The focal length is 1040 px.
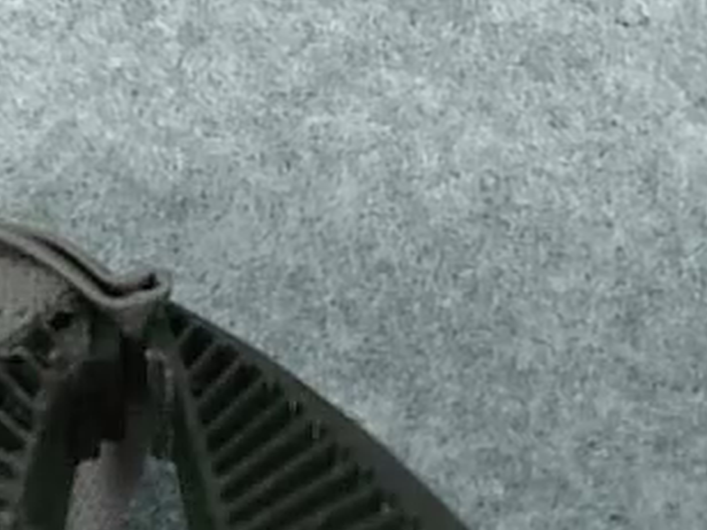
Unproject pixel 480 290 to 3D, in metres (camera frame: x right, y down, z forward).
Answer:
(0.022, 0.004, 0.186)

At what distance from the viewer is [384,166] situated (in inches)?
7.43

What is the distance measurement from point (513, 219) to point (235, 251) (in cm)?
4.9

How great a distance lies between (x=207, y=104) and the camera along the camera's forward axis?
0.623ft

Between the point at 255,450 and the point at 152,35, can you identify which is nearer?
the point at 255,450

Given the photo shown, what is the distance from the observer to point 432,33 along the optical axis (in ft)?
0.632

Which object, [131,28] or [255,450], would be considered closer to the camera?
[255,450]

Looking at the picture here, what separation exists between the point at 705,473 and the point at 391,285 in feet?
0.189

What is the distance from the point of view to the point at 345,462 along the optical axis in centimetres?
10.5

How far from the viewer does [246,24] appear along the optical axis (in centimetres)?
19.2

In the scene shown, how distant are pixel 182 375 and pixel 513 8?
105mm

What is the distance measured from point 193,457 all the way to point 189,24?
106 mm

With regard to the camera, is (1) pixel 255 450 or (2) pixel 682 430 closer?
(1) pixel 255 450

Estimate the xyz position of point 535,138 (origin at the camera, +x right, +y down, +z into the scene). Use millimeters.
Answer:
(32, -22, 190)

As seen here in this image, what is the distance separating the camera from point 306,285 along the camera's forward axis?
0.185 m

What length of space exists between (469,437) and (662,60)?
0.244 feet

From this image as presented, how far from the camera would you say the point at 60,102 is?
0.189 metres

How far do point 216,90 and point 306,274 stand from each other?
1.50 inches

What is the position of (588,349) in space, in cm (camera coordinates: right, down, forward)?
(3.9, 1.4, 18.4)

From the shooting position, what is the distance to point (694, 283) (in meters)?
0.187

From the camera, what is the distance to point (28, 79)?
0.190 metres
